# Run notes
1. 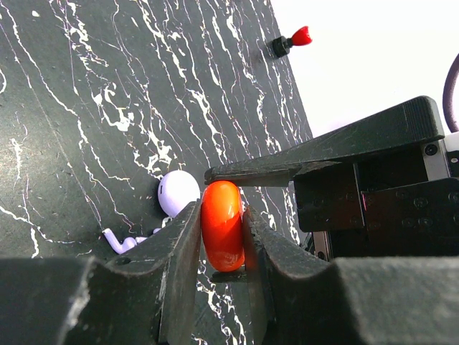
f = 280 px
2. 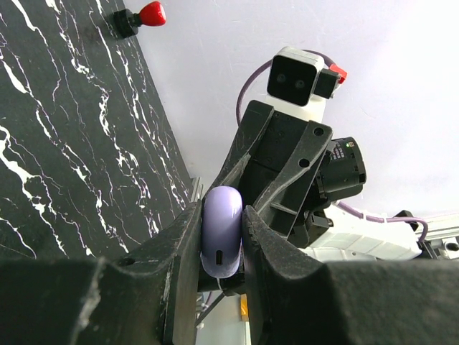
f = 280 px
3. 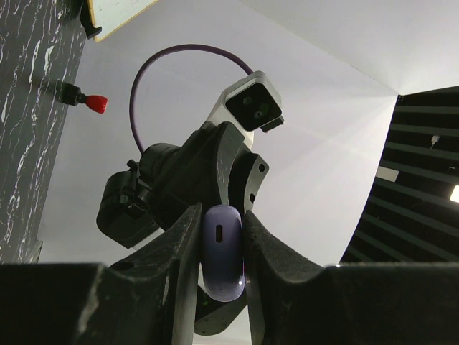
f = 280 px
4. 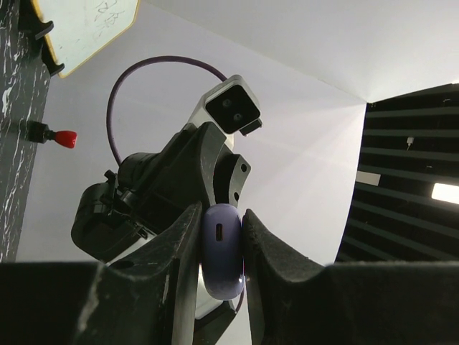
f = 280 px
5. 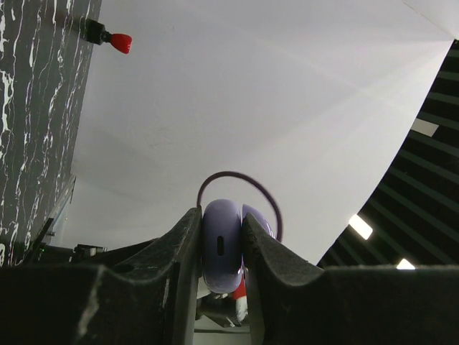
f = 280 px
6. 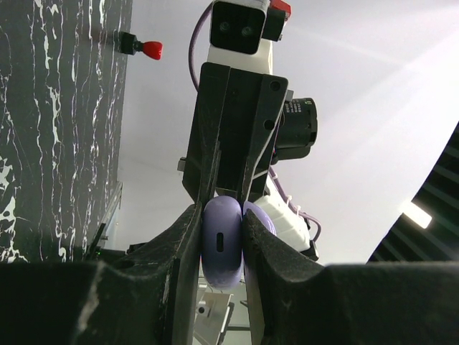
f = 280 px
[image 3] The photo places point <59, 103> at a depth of 53 cm.
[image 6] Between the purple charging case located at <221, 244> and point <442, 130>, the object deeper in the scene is point <442, 130>.
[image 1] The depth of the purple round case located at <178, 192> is 28 cm.
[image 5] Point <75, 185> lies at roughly 77 cm from the camera.
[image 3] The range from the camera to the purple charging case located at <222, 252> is 13 cm.
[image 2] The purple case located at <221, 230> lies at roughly 13 cm from the camera.
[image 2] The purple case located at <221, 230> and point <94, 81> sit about 31 cm from each other.
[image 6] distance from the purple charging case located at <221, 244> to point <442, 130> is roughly 99 cm
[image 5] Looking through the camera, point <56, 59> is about 38 cm away.
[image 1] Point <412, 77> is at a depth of 59 cm.
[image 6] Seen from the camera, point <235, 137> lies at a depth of 23 cm.
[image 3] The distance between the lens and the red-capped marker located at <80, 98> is 56 cm.
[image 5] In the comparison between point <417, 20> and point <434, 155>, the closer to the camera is point <417, 20>.
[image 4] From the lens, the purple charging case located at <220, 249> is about 12 cm away.
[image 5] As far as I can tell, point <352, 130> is 87 cm from the camera.
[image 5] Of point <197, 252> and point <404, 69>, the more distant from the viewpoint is point <404, 69>.
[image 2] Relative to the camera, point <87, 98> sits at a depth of 33 cm.
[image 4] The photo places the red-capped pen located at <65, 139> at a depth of 56 cm.
